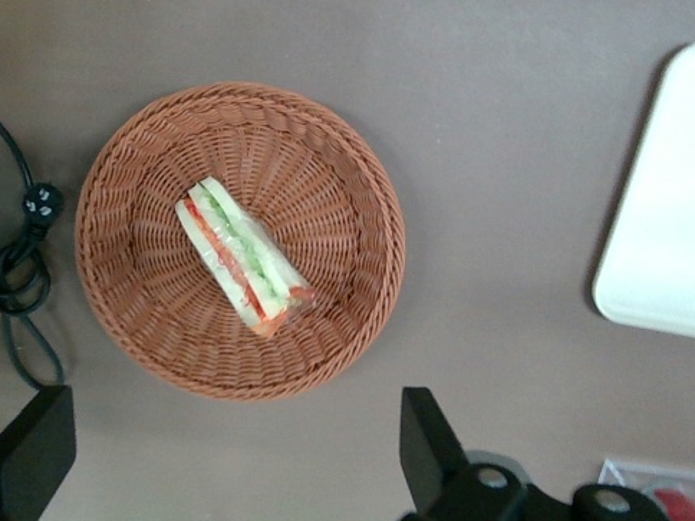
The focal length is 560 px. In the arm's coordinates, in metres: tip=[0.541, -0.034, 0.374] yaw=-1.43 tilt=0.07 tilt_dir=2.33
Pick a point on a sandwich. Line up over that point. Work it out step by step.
Sandwich: at (243, 254)
Where the gripper would land: (290, 193)
Gap right in the image ≈ -0.036 m
Gap up in the image ≈ -0.037 m
Image right, in the arm's axes = (cos(yaw), sin(yaw)) = (cos(-1.43), sin(-1.43)) = (0.140, -0.990)
Image up, in the arm's axes = (-sin(yaw), cos(yaw)) = (0.990, 0.140)
Move = gap right × image right + gap up × image up = -0.036 × (0.140, -0.990) + (-0.037) × (0.990, 0.140) = (-0.042, 0.030) m
New position = tip + move = (0.541, -0.034) + (-0.042, 0.030) = (0.499, -0.004) m
Length of the move = √((-0.042)² + 0.030²) = 0.052 m
Lined up to begin with (within 0.02 m)? 0.052 ≥ 0.02, so no
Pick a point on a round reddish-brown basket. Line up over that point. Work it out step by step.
Round reddish-brown basket: at (142, 323)
Where the gripper would land: (290, 193)
Gap right in the image ≈ -0.142 m
Gap up in the image ≈ -0.124 m
Image right, in the arm's axes = (cos(yaw), sin(yaw)) = (cos(-1.43), sin(-1.43)) = (0.140, -0.990)
Image up, in the arm's axes = (-sin(yaw), cos(yaw)) = (0.990, 0.140)
Move = gap right × image right + gap up × image up = -0.142 × (0.140, -0.990) + (-0.124) × (0.990, 0.140) = (-0.143, 0.123) m
New position = tip + move = (0.541, -0.034) + (-0.143, 0.123) = (0.398, 0.089) m
Length of the move = √((-0.143)² + 0.123²) = 0.189 m
Lined up to begin with (within 0.02 m)? 0.189 ≥ 0.02, so no
